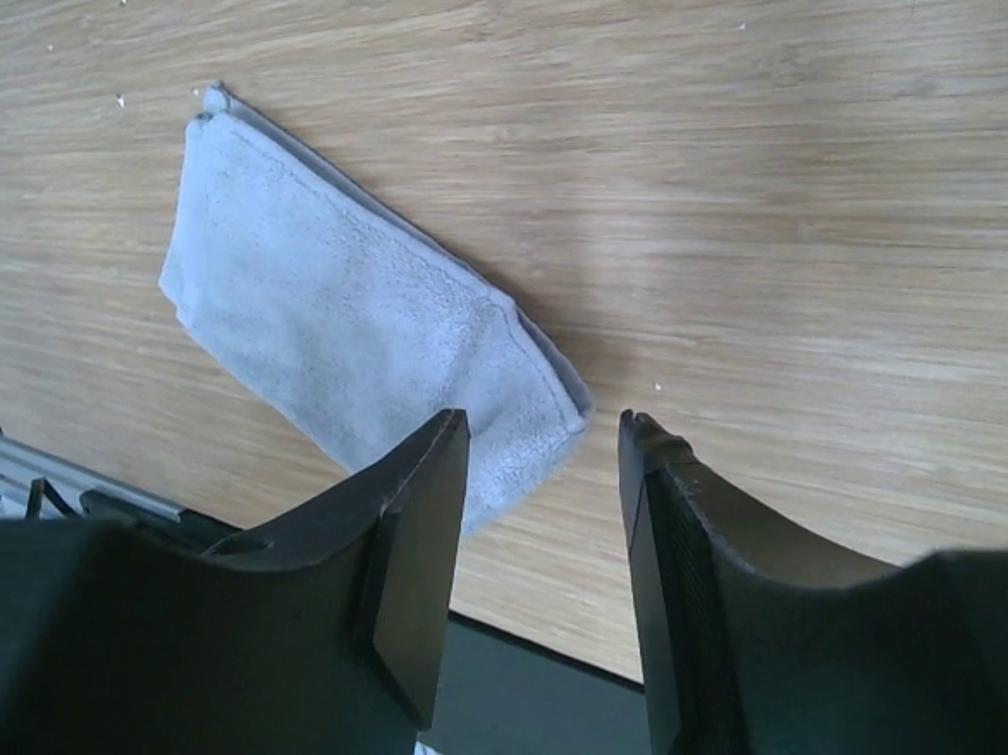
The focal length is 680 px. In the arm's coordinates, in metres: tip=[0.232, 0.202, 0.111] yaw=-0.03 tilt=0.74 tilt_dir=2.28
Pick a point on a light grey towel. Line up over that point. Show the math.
Light grey towel: at (319, 298)
Going straight down, the gripper lands at: (697, 309)
Offset right in the image ≈ -0.174 m
Offset up in the image ≈ -0.019 m
Image right, in the arm's axes = (cos(yaw), sin(yaw)) = (cos(-0.03), sin(-0.03)) = (1.000, -0.030)
Image up, in the arm's axes = (-sin(yaw), cos(yaw)) = (0.030, 1.000)
Move = offset right × image right + offset up × image up = -0.174 × (1.000, -0.030) + (-0.019) × (0.030, 1.000) = (-0.175, -0.014) m
Target = tip + move = (0.232, 0.202) + (-0.175, -0.014) = (0.057, 0.188) m
Distance to move = √((-0.175)² + (-0.014)²) = 0.176 m
Lined up before moving (within 0.02 m)? 0.176 ≥ 0.02, so no
